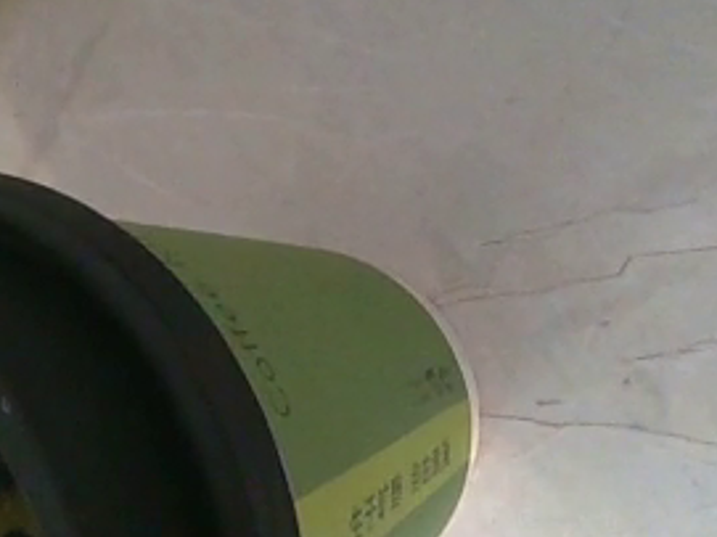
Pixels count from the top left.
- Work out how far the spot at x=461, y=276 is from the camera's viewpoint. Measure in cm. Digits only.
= 19.9
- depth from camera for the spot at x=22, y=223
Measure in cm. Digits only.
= 10.0
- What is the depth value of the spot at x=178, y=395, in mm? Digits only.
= 93
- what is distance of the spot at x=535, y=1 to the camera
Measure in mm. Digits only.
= 192
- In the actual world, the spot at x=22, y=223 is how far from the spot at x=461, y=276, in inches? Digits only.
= 4.4
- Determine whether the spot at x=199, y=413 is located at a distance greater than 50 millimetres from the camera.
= yep
